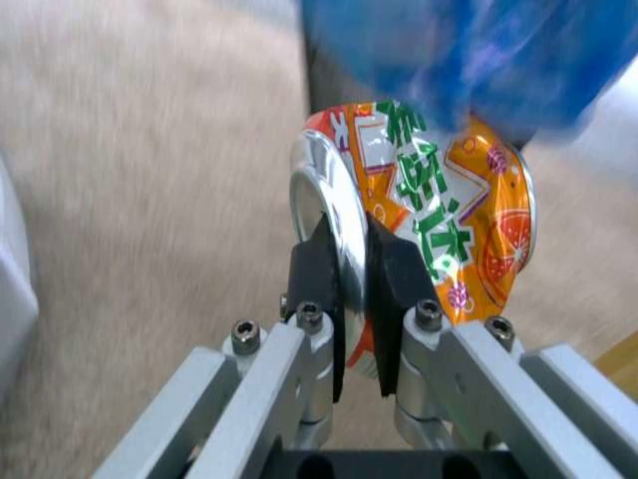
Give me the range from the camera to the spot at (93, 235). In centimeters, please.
34.5 centimeters
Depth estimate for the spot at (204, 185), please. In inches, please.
16.8 inches
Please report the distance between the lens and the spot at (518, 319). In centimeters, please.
42.6 centimeters
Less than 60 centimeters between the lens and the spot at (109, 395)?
yes
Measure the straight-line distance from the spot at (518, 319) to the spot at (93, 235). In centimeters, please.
52.7 centimeters
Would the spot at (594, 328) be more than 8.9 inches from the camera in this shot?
yes
